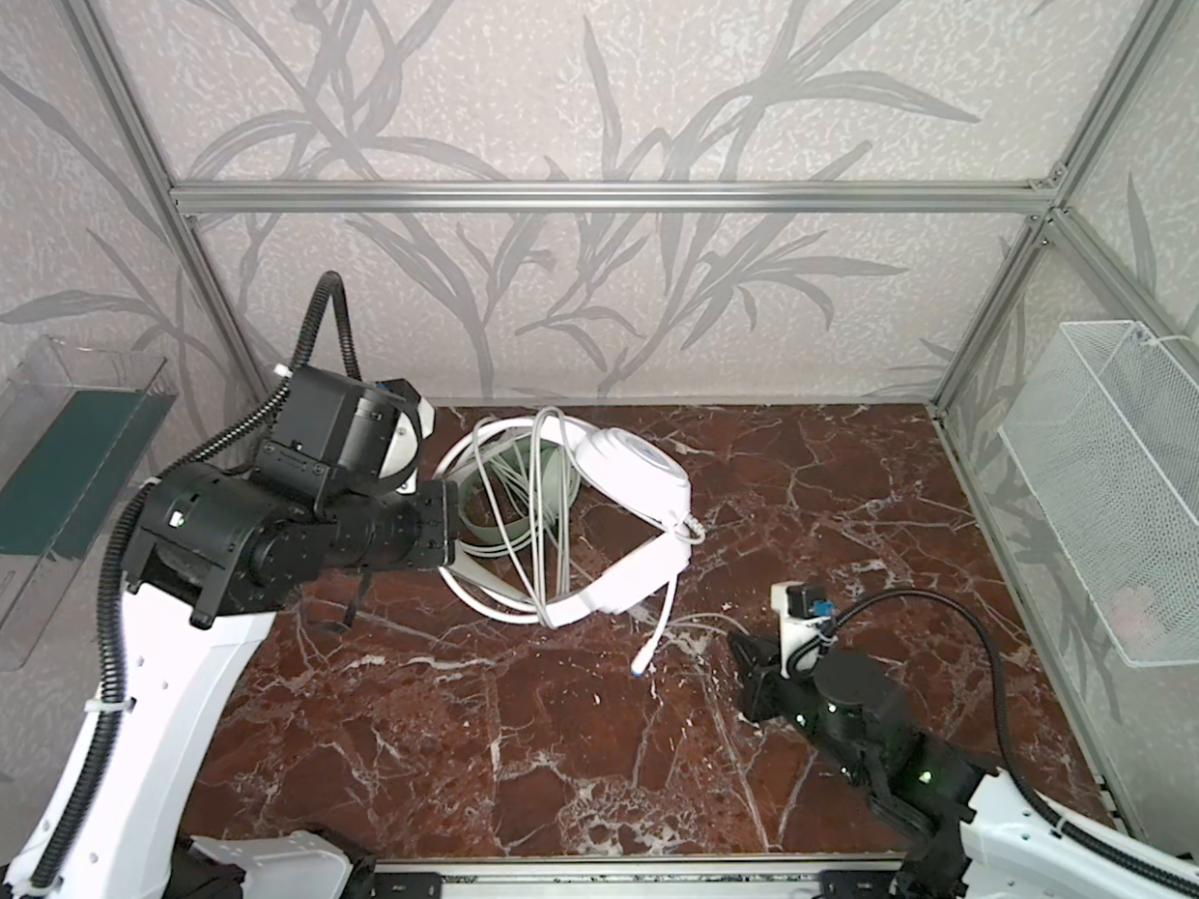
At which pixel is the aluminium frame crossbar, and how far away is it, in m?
(986, 196), 0.965 m
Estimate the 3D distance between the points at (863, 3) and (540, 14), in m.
0.37
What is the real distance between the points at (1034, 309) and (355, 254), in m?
1.01
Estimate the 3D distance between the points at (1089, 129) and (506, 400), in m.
0.91
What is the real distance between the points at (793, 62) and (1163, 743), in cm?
91.1
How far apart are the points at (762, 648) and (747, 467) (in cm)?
46.0
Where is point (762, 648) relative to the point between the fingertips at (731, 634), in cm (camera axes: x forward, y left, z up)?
-7.2, -1.6, 0.3
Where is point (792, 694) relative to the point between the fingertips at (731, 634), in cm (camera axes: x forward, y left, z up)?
-11.2, -3.5, -3.2
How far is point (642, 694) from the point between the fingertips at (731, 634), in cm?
16.8
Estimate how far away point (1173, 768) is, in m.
0.81
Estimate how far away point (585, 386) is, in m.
1.26
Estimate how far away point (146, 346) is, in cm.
94.8
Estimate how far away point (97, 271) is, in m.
0.85
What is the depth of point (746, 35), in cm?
83.8
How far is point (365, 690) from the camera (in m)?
0.91
